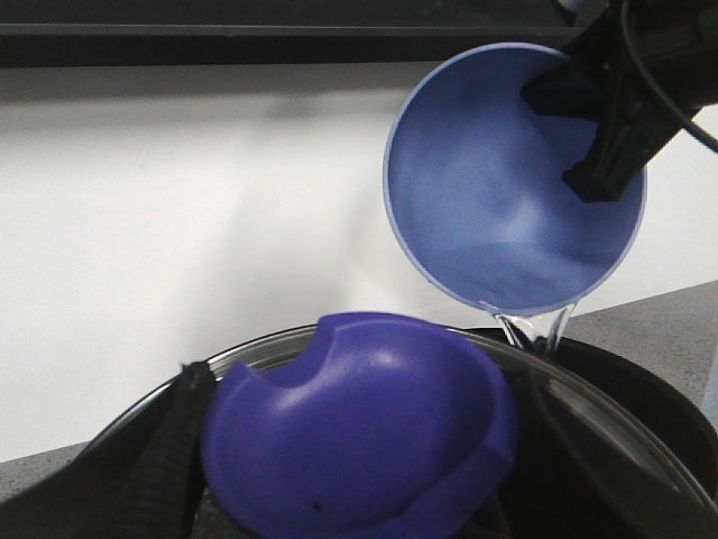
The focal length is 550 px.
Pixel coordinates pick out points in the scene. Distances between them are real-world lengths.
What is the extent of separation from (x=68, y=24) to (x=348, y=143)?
0.754ft

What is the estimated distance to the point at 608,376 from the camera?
1.022 feet

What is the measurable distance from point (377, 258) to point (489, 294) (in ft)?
0.799

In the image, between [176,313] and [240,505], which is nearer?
[240,505]

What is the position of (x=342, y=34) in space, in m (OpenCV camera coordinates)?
(-0.011, -0.143, 0.374)

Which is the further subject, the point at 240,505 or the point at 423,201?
the point at 423,201

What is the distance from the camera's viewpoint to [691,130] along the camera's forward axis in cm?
21.8

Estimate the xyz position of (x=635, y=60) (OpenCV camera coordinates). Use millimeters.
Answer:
(108, -73, 219)

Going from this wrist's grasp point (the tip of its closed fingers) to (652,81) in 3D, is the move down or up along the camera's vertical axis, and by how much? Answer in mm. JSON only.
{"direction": "up", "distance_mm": 98}

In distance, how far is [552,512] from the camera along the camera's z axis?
8.4 cm

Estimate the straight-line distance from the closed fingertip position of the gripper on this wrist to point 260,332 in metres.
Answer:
0.400

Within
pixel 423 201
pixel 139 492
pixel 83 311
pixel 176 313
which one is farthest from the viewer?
pixel 176 313

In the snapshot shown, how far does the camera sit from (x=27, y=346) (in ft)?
1.389

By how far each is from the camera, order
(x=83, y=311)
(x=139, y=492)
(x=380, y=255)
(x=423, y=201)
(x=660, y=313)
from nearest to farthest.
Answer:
(x=139, y=492)
(x=423, y=201)
(x=83, y=311)
(x=380, y=255)
(x=660, y=313)

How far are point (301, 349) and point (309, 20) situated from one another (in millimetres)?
266

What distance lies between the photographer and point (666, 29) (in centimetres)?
22.6

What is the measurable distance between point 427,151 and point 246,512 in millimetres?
240

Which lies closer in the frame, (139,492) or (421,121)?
(139,492)

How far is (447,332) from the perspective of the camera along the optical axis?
113mm

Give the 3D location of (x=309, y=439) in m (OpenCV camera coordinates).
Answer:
(-0.009, 0.035, 0.101)

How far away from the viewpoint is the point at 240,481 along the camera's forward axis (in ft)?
0.301

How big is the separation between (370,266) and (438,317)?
105mm

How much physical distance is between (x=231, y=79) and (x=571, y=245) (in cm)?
27.5

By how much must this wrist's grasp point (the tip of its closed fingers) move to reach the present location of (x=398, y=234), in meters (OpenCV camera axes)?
(0.020, -0.040, 0.168)

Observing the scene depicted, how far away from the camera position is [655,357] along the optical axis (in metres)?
0.585

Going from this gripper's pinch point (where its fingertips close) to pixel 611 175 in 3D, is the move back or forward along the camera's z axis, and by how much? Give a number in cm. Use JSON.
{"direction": "forward", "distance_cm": 12.0}

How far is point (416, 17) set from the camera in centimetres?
40.4
